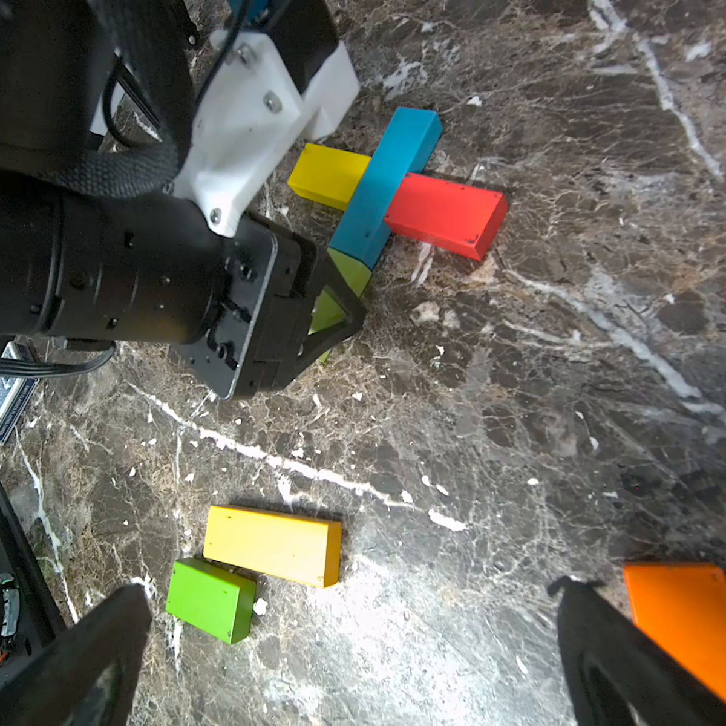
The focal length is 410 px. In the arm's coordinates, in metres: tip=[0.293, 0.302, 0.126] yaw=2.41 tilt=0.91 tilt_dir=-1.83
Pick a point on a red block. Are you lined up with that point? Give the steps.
Red block: pixel (452, 215)
Spot straight below the gripper: (470, 562)
Error right in the image ≈ 0.011 m (measured in the arm's xy plane; from this camera angle, the point appears left of the landing spot)
Error up in the image ≈ 0.159 m
Image right, in the arm's axes = (cos(yaw), sin(yaw)) = (cos(2.41), sin(2.41)) = (-0.744, 0.668)
Image up, in the arm's axes = (-sin(yaw), cos(yaw)) = (-0.668, -0.744)
Move = error right × image right + error up × image up = 0.011 × (-0.744, 0.668) + 0.159 × (-0.668, -0.744) = (-0.114, -0.111) m
Target = tip + move = (0.293, 0.302) + (-0.114, -0.111) = (0.179, 0.191) m
Distance to move = √((-0.114)² + (-0.111)²) = 0.159 m
Lined up (within 0.02 m)? 0.159 ≥ 0.02, so no
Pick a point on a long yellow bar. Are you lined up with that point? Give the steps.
Long yellow bar: pixel (283, 546)
Spot straight below the gripper: (470, 562)
Error right in the image ≈ -0.098 m
Error up in the image ≈ 0.004 m
Image right, in the arm's axes = (cos(yaw), sin(yaw)) = (cos(2.41), sin(2.41)) = (-0.744, 0.668)
Image up, in the arm's axes = (-sin(yaw), cos(yaw)) = (-0.668, -0.744)
Move = error right × image right + error up × image up = -0.098 × (-0.744, 0.668) + 0.004 × (-0.668, -0.744) = (0.070, -0.068) m
Target = tip + move = (0.293, 0.302) + (0.070, -0.068) = (0.363, 0.234) m
Distance to move = √(0.070² + (-0.068)²) = 0.098 m
Lined up (within 0.02 m)? 0.098 ≥ 0.02, so no
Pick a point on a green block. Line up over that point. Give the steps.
Green block: pixel (210, 596)
Spot straight below the gripper: (470, 562)
Error right in the image ≈ -0.151 m
Error up in the image ≈ -0.024 m
Image right, in the arm's axes = (cos(yaw), sin(yaw)) = (cos(2.41), sin(2.41)) = (-0.744, 0.668)
Image up, in the arm's axes = (-sin(yaw), cos(yaw)) = (-0.668, -0.744)
Move = error right × image right + error up × image up = -0.151 × (-0.744, 0.668) + (-0.024) × (-0.668, -0.744) = (0.128, -0.083) m
Target = tip + move = (0.293, 0.302) + (0.128, -0.083) = (0.421, 0.219) m
Distance to move = √(0.128² + (-0.083)²) = 0.153 m
Lined up already (within 0.02 m)? 0.153 ≥ 0.02, so no
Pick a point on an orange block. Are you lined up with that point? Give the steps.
Orange block: pixel (682, 601)
Spot straight below the gripper: (470, 562)
Error right in the image ≈ 0.075 m
Error up in the image ≈ -0.006 m
Image right, in the arm's axes = (cos(yaw), sin(yaw)) = (cos(2.41), sin(2.41)) = (-0.744, 0.668)
Image up, in the arm's axes = (-sin(yaw), cos(yaw)) = (-0.668, -0.744)
Move = error right × image right + error up × image up = 0.075 × (-0.744, 0.668) + (-0.006) × (-0.668, -0.744) = (-0.052, 0.055) m
Target = tip + move = (0.293, 0.302) + (-0.052, 0.055) = (0.241, 0.357) m
Distance to move = √((-0.052)² + 0.055²) = 0.076 m
Lined up (within 0.02 m)? 0.076 ≥ 0.02, so no
